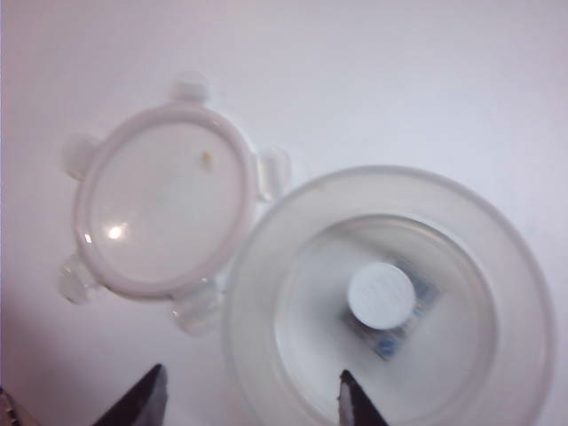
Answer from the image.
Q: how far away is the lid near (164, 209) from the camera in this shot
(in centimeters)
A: In this image, the depth of the lid near (164, 209) is roughly 32 centimeters.
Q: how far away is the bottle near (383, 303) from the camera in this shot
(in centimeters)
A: In this image, the depth of the bottle near (383, 303) is roughly 20 centimeters.
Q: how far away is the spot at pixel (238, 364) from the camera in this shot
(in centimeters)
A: In this image, the depth of the spot at pixel (238, 364) is roughly 28 centimeters.
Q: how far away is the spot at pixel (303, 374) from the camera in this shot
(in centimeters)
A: In this image, the depth of the spot at pixel (303, 374) is roughly 26 centimeters.
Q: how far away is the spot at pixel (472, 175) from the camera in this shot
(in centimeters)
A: In this image, the depth of the spot at pixel (472, 175) is roughly 27 centimeters.
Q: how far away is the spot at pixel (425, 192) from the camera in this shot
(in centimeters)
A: In this image, the depth of the spot at pixel (425, 192) is roughly 27 centimeters.
